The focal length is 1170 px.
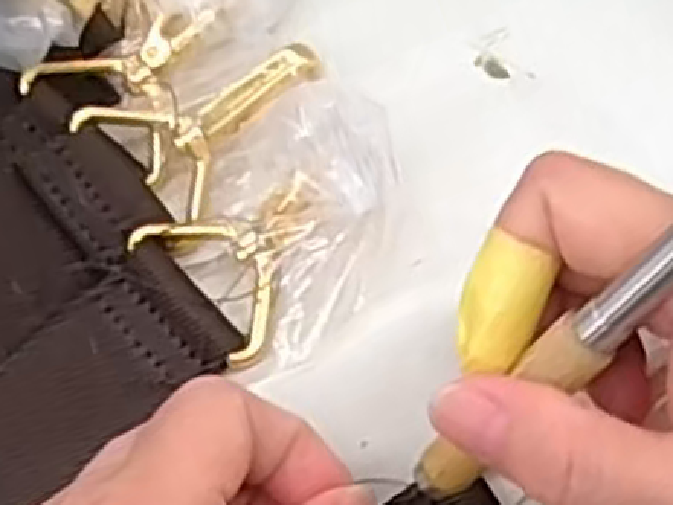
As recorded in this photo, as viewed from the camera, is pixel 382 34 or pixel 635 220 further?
pixel 382 34

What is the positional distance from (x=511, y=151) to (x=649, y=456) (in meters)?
0.119

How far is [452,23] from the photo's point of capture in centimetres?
32.8

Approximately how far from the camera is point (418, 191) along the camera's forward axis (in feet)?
0.983

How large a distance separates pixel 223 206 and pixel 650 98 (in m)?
0.118

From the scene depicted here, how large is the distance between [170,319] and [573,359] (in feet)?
0.352

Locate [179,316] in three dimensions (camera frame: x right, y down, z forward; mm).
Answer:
(-36, 15, 283)

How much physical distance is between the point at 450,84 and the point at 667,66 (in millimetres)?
61

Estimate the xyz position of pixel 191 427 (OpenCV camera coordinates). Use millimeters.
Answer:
(-27, 33, 226)

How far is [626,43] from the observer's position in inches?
12.61

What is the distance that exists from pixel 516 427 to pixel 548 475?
0.010m

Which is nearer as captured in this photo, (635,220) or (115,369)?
(635,220)

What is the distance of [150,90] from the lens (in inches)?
12.13

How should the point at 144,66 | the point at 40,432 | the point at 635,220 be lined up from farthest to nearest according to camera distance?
the point at 144,66 > the point at 40,432 > the point at 635,220

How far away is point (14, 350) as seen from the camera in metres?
0.282

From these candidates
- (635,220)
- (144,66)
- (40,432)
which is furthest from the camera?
(144,66)

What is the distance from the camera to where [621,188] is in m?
0.212

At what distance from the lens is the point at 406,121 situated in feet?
1.022

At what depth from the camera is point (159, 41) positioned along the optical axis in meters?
0.308

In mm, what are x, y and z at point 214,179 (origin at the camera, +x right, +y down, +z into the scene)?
(-31, -19, 302)

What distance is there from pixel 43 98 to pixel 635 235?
16.3cm

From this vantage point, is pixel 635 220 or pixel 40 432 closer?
pixel 635 220

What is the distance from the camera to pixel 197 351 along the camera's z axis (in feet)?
0.920
